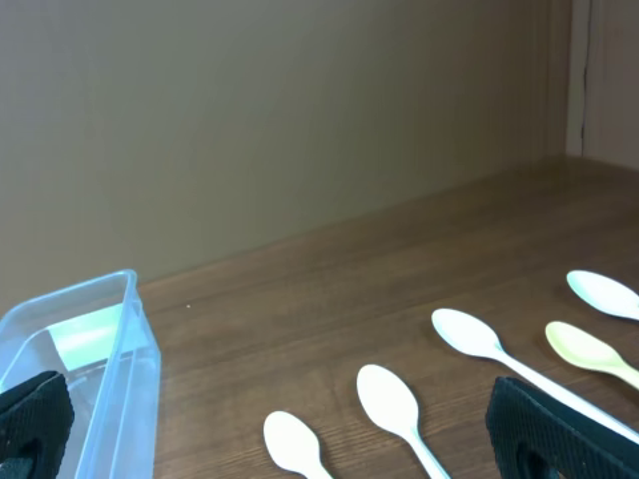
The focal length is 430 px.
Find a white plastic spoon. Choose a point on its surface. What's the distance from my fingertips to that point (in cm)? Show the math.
Where the fingertips would meet: at (277, 396), depth ≈ 9.5 cm
White plastic spoon: at (289, 437), depth ≈ 31.2 cm
Forward = object depth − fingertip depth = 31.2 − 9.5 = 21.7 cm
Right of the fingertips ≈ 0.8 cm
Down from the fingertips ≈ 10.9 cm
Distance = √(forward² + right² + down²) = √(21.7² + 0.8² + 10.9²) = 24.3 cm
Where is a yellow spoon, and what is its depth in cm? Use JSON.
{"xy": [579, 347], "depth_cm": 31.5}
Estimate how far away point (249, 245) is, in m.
0.64
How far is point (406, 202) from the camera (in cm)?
65.6
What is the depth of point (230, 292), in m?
0.55
